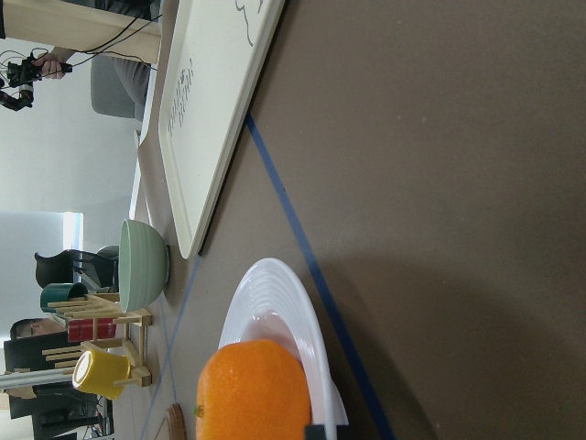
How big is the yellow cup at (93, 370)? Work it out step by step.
Physical span: about 8.2 cm
Opposite edges: (76, 366), (123, 379)
Span in the image = sqrt((123 - 76)^2 + (379 - 366)^2) = 49 px
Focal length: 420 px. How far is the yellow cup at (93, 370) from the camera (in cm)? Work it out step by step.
Depth = focal length * physical span / span in the image = 420 * 8.2 / 49 = 70.3 cm
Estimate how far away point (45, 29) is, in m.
1.122
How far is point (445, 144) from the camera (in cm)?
16.6
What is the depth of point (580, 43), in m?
0.122
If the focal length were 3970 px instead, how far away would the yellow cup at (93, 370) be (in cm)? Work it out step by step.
Depth = focal length * physical span / span in the image = 3970 * 8.2 / 49 = 664.4 cm
